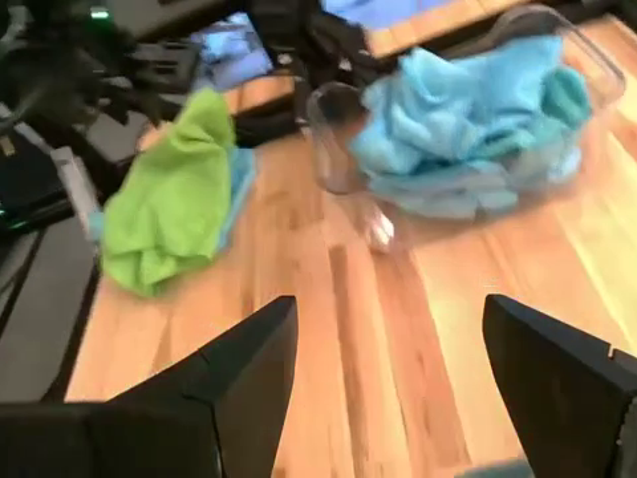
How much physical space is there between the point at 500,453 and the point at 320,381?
15.7cm

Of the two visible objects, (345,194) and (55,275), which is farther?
(55,275)

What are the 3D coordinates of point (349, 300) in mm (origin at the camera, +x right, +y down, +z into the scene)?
(31, 60, 419)

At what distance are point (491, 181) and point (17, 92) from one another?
0.408 m

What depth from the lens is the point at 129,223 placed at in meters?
0.538

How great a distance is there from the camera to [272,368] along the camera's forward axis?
0.084m

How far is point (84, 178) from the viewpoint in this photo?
0.626m

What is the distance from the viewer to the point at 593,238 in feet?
1.164

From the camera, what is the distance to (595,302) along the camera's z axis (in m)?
0.325

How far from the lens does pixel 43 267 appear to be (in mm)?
2230

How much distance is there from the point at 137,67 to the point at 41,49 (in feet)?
0.235

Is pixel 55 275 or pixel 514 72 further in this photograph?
pixel 55 275

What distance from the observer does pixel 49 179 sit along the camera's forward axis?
265.4 cm

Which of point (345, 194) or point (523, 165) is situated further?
point (345, 194)

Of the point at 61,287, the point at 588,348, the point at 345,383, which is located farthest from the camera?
the point at 61,287

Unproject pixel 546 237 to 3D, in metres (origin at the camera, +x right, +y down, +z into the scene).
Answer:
(0.207, -0.002, 0.373)

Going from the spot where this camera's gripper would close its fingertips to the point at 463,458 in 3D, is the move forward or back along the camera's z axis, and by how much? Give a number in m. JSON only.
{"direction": "forward", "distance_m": 0.194}

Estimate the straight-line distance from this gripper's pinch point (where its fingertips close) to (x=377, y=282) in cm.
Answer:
31.3

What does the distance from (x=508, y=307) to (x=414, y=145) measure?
30.5 cm

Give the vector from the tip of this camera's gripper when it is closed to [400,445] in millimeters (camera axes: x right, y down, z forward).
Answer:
(43, 140, 217)

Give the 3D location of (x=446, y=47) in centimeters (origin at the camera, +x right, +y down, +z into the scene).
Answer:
(17.9, -26.7, 58.3)

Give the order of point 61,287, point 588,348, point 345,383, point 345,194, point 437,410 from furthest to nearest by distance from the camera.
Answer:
point 61,287 → point 345,194 → point 345,383 → point 437,410 → point 588,348

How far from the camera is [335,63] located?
54.8cm

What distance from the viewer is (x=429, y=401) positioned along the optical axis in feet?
1.098

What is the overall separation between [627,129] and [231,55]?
288.4cm

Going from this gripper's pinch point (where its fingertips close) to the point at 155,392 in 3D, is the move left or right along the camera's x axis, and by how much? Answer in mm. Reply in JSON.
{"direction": "left", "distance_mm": 43}

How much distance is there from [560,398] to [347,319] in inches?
13.46
